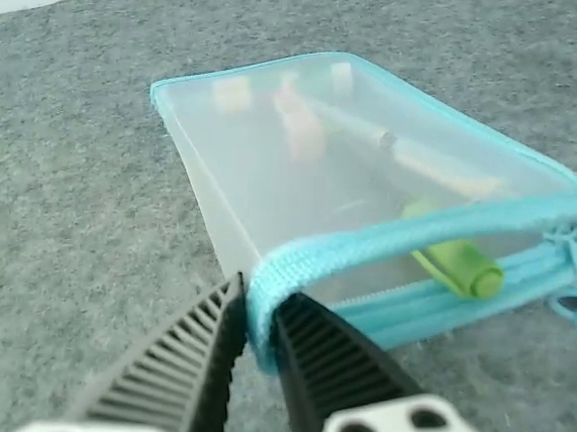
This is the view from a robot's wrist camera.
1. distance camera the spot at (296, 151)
I'd estimate 217 millimeters.
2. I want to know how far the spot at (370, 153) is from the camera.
The camera is 213 millimeters from the spot at (370, 153).
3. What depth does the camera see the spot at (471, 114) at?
Looks like 224 millimeters.
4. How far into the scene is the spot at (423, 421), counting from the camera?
76 millimeters.
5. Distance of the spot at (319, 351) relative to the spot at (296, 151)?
The distance is about 135 millimeters.
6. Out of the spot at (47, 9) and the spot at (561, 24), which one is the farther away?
That would be the spot at (47, 9).
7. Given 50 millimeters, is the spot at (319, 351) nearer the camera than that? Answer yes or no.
no
